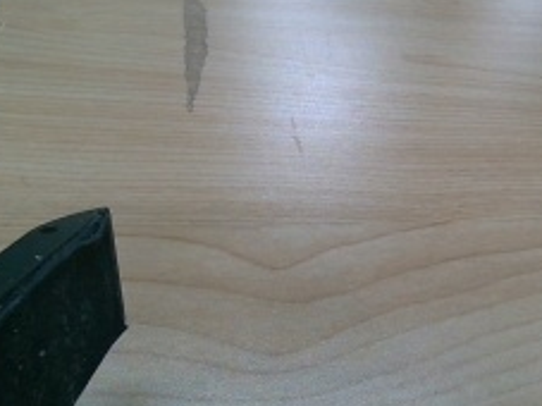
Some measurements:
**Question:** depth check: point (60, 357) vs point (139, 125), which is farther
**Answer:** Point (139, 125).

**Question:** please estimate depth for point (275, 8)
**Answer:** 23.6 cm.

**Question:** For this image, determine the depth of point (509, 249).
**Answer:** 15.4 cm.

